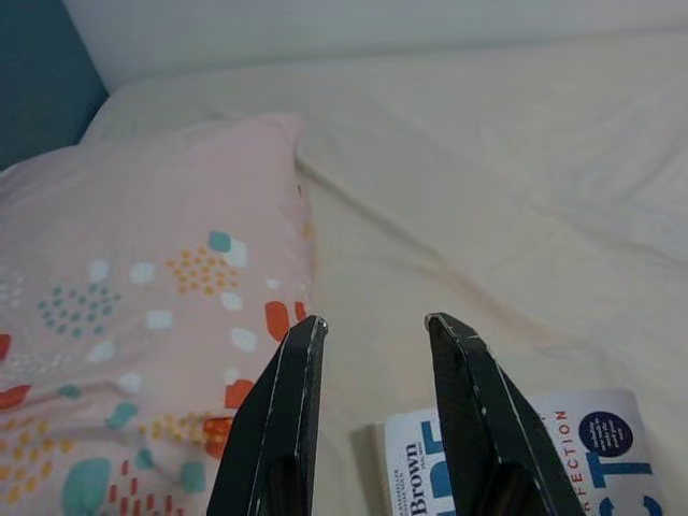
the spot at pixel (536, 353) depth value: 17.1 in
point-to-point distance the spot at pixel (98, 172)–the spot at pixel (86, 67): 18.1 in
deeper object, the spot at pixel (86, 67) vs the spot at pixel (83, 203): The spot at pixel (86, 67)
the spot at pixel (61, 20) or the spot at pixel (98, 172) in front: The spot at pixel (98, 172)
